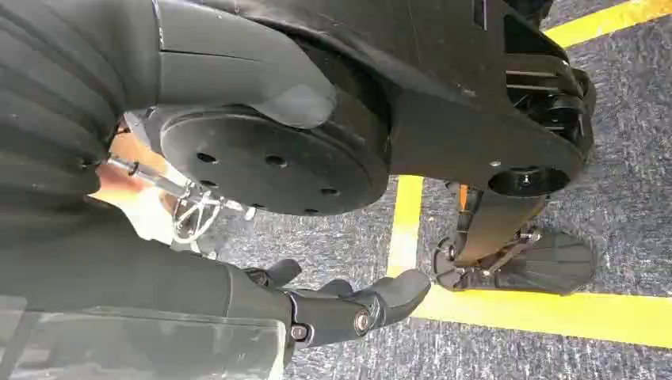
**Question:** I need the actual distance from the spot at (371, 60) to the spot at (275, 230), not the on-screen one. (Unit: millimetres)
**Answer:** 946mm

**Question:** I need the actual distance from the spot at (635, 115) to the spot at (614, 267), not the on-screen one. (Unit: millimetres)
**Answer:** 268mm

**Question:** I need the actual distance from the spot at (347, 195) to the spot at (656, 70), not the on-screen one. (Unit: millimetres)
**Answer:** 710mm

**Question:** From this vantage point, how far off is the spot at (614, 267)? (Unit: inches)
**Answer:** 20.1in

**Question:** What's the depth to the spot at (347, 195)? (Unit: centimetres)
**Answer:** 17.7cm

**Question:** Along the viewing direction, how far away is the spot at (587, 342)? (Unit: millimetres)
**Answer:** 496mm

